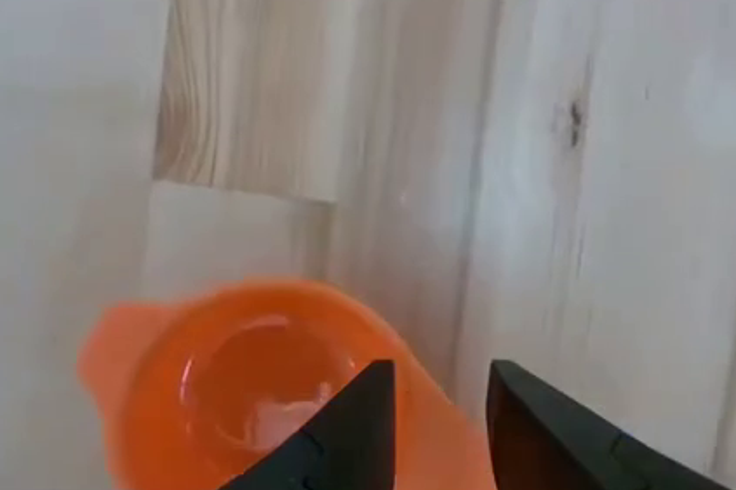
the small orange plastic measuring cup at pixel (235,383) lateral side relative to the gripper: left
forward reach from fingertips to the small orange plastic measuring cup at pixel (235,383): 0.022 m
